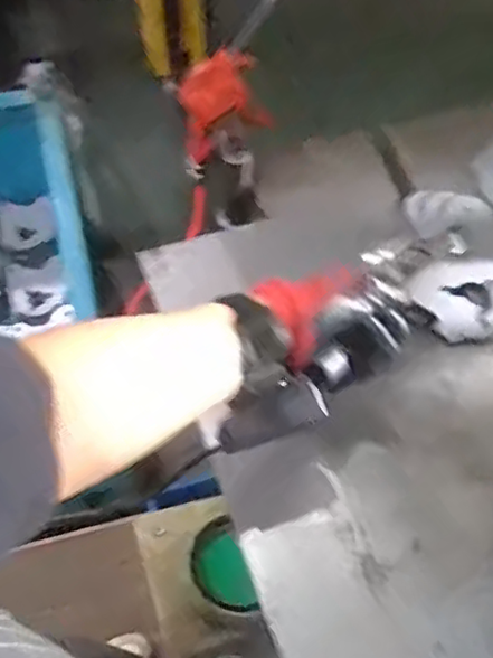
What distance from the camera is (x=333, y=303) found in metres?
0.503

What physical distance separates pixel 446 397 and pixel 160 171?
1.542 metres

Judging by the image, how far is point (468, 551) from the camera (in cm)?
54.2

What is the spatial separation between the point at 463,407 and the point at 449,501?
85 mm

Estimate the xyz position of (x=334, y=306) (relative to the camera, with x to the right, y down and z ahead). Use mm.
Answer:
(61, -14, 501)

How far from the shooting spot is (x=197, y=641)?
57.4 centimetres

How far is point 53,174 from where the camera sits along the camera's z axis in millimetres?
1640

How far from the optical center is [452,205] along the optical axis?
706mm

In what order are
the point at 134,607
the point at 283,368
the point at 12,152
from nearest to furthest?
the point at 283,368
the point at 134,607
the point at 12,152

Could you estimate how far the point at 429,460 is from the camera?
1.928ft

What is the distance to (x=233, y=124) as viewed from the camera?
0.760 m

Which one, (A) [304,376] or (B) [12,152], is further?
(B) [12,152]

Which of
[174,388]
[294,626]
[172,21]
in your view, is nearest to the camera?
[174,388]

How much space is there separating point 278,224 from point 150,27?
0.689 ft

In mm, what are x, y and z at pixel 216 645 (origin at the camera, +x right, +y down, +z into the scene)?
(-25, 263, 573)

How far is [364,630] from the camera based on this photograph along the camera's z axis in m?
0.515

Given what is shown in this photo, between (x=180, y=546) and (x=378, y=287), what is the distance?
11.05 inches

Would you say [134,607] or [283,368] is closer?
[283,368]

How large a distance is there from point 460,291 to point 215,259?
227 mm

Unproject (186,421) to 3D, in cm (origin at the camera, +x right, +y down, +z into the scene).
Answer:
(-3.7, 5.7, 43.6)

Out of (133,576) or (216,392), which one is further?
(133,576)

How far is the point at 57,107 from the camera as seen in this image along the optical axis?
155.6cm

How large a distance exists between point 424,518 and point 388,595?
0.234 ft
